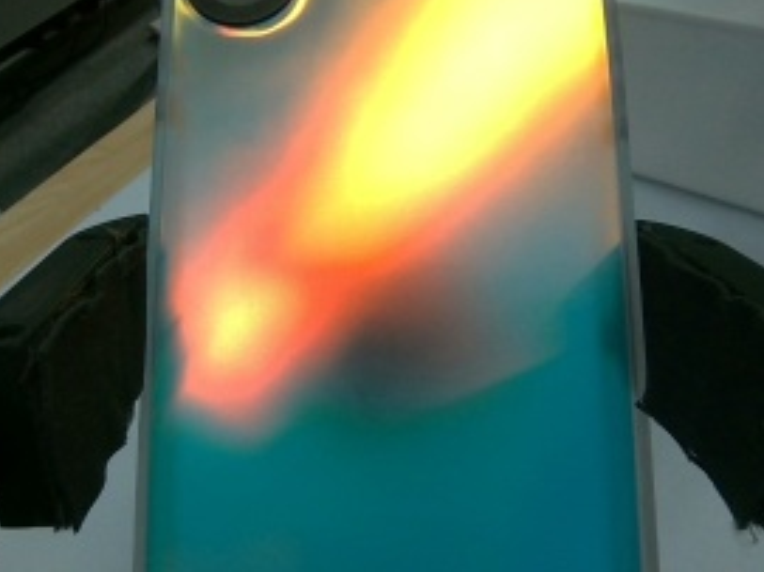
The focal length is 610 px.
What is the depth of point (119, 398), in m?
0.08
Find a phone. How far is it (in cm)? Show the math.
Location: (390, 418)
Edge pixels: (150, 233), (630, 233)
Size in pixels = 630 − 150 = 480 px
True size ≈ 6.4 cm
Depth = focal length × true size / size in pixels = 610 × 6.4 / 480 = 8.1 cm
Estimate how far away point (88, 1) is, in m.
2.05
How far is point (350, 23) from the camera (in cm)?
8.5
